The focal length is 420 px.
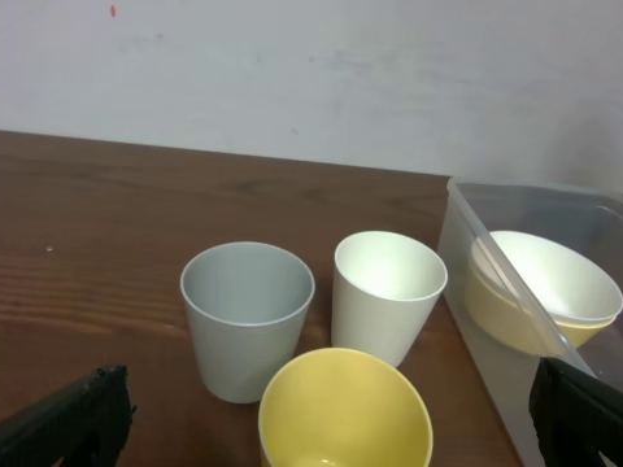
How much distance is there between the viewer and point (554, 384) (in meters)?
0.074

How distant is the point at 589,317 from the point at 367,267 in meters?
0.181

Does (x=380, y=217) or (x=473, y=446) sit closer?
(x=473, y=446)

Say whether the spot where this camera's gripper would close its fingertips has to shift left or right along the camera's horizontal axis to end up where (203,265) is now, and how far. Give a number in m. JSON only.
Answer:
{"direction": "left", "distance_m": 0.069}

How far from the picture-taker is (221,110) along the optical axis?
564 millimetres

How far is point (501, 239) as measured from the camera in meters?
0.372

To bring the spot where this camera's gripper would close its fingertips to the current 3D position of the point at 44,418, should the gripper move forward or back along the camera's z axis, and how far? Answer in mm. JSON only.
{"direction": "back", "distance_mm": 25}

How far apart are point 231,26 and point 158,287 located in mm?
332

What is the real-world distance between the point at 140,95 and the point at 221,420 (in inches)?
17.57

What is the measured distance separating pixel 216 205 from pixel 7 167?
0.819ft

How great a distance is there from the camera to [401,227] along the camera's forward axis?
0.488 metres

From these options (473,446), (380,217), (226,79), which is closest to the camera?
(473,446)

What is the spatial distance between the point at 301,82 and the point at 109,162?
0.264 m

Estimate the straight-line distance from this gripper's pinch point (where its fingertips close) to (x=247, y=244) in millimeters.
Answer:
189

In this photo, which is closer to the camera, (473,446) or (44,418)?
(44,418)

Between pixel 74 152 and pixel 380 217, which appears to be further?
pixel 74 152

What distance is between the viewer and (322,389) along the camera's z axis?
0.715 ft

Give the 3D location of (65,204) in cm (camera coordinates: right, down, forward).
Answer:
(-25.8, -3.1, 44.6)

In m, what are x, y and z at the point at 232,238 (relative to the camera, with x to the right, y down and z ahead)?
(-0.079, 0.005, 0.430)

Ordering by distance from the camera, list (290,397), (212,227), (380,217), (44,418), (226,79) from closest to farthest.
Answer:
(44,418) → (290,397) → (212,227) → (380,217) → (226,79)

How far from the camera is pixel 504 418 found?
278mm

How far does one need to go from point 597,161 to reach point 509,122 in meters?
0.159

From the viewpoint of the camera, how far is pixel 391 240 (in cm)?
31.3

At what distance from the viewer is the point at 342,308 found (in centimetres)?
27.9

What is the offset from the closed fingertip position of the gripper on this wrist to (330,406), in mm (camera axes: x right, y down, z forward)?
(8, 58, 129)

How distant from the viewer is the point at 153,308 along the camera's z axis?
13.26 inches

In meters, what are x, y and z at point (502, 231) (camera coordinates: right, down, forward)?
(0.179, -0.002, 0.387)
